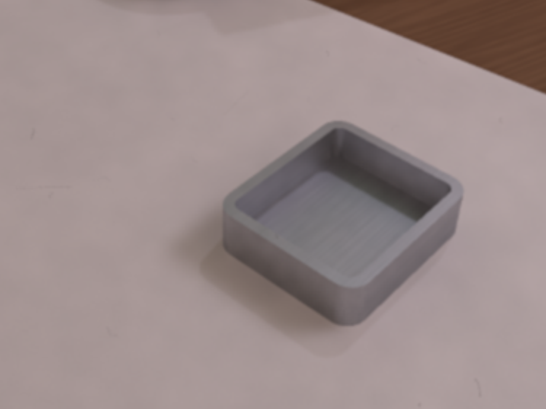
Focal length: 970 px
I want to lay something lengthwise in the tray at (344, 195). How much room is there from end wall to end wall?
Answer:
About 6.2 centimeters
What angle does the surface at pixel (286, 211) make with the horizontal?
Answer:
About 0°
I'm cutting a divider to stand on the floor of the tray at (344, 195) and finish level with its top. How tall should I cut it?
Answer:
About 1.4 centimeters
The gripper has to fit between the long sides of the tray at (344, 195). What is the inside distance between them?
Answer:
About 5.3 centimeters
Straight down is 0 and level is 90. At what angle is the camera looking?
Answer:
About 47°
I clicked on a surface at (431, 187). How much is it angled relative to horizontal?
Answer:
About 90°
